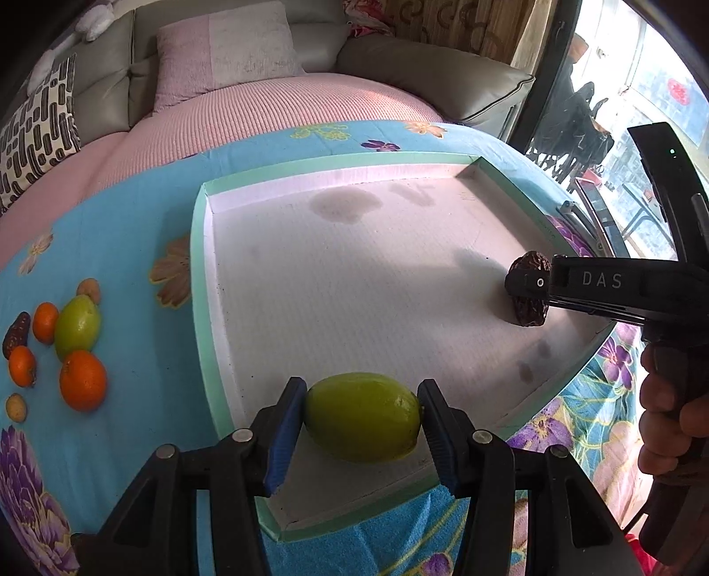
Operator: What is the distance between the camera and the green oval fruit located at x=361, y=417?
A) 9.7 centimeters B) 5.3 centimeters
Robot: A
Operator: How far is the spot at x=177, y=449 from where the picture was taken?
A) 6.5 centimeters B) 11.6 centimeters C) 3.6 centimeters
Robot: A
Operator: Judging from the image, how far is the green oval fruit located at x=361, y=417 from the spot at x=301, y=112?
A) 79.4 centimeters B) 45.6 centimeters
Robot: B
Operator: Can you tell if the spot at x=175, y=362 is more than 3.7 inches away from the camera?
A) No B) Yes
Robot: B
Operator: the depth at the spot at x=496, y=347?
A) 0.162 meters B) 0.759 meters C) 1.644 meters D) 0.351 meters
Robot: A
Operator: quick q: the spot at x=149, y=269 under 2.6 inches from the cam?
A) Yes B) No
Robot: B
